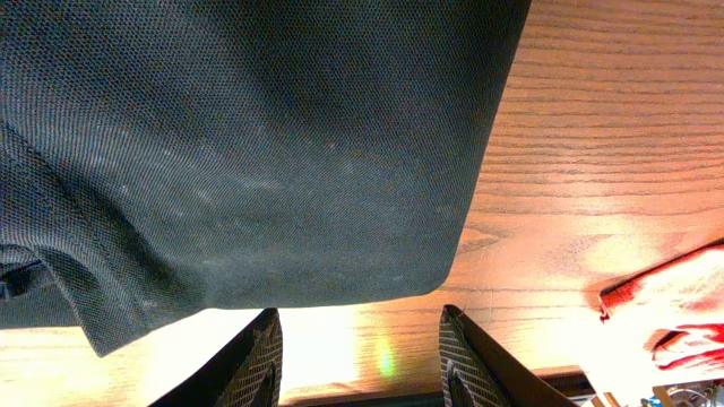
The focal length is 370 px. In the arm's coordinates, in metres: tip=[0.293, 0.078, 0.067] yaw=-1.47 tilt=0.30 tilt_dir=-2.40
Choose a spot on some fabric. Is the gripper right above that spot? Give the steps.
Fabric: pixel (670, 297)
Spot straight below the gripper: (324, 167)
Error right in the image ≈ 0.244 m
Error up in the image ≈ -0.133 m
Image right, in the arm's axes = (cos(yaw), sin(yaw)) = (cos(-1.47), sin(-1.47)) = (0.101, -0.995)
Image up, in the arm's axes = (-sin(yaw), cos(yaw)) = (0.995, 0.101)
Move = error right × image right + error up × image up = 0.244 × (0.101, -0.995) + (-0.133) × (0.995, 0.101) = (-0.108, -0.256) m
Target = tip + move = (0.293, 0.078) + (-0.108, -0.256) = (0.185, -0.178) m
Distance to move = √((-0.108)² + (-0.256)²) = 0.278 m
Lined up (within 0.02 m)? 0.278 ≥ 0.02, so no
